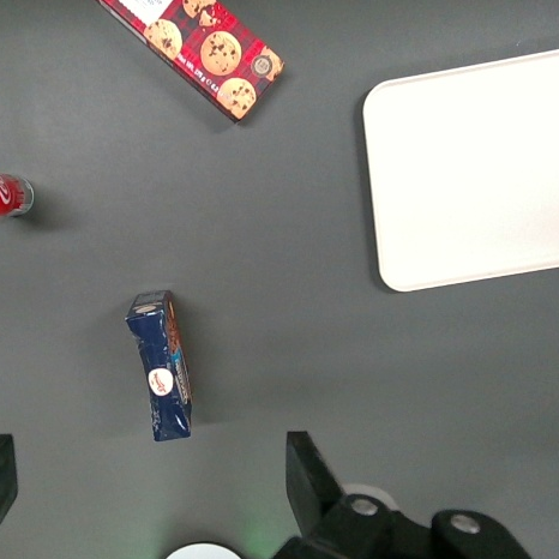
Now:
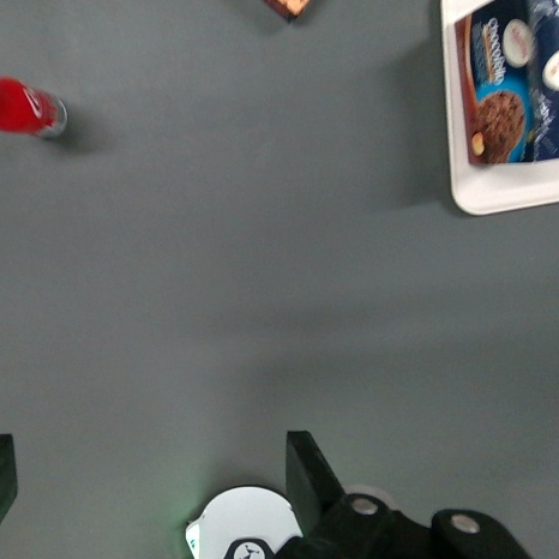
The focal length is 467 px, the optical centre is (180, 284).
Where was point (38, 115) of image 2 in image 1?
[7, 202]
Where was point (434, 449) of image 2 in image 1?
hidden
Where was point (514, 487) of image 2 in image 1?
hidden
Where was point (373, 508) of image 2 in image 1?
on the gripper
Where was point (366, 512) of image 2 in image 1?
on the gripper
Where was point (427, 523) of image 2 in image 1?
on the gripper
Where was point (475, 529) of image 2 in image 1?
on the gripper
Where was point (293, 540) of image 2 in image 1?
on the gripper
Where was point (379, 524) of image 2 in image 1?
on the gripper
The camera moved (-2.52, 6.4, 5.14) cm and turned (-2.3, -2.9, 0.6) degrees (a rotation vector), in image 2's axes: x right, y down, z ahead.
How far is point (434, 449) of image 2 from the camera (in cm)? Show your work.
In image 1: hidden, so can't triangulate
Estimated depth ≈ 64.1 cm
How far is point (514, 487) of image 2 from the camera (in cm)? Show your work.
In image 1: hidden, so can't triangulate
Estimated depth ≈ 64.8 cm
